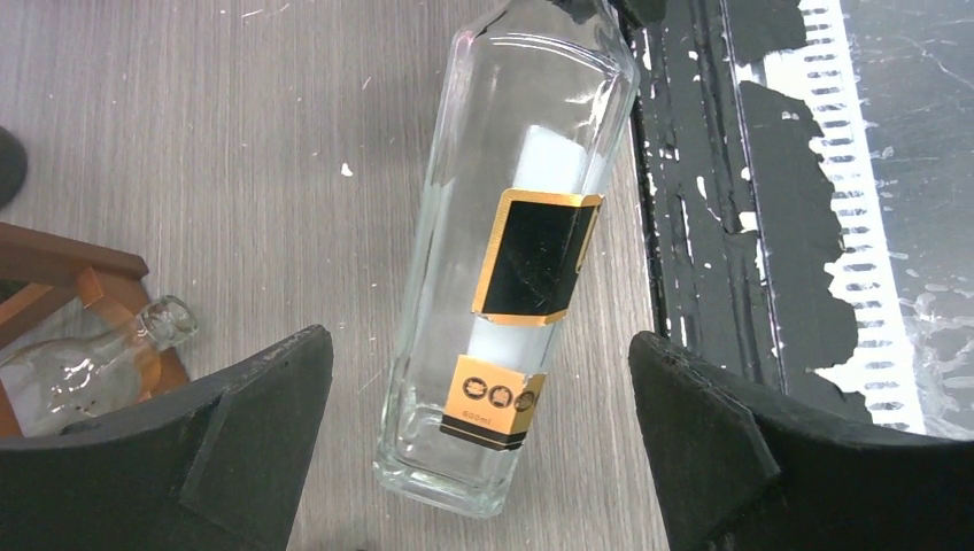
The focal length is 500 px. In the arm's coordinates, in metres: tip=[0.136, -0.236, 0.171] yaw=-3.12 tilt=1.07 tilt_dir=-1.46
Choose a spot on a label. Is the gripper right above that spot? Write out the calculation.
Label: pixel (492, 398)
Where the gripper would land: (497, 345)
Error right in the picture: about -0.004 m
Error up in the picture: about -0.020 m
Picture right, in the arm's axes = (cos(yaw), sin(yaw)) = (cos(-3.12), sin(-3.12)) = (-1.000, -0.022)
Picture up, in the arm's axes = (-sin(yaw), cos(yaw)) = (0.022, -1.000)
Move = error right * picture right + error up * picture up = -0.004 * (-1.000, -0.022) + (-0.020) * (0.022, -1.000) = (0.004, 0.020) m
Goal = tip + move = (0.136, -0.236) + (0.004, 0.020) = (0.140, -0.216) m
Distance to move = sqrt(0.004^2 + 0.020^2) = 0.02040 m
Lined up (within 0.02 m)? 0.02040 >= 0.02, so no
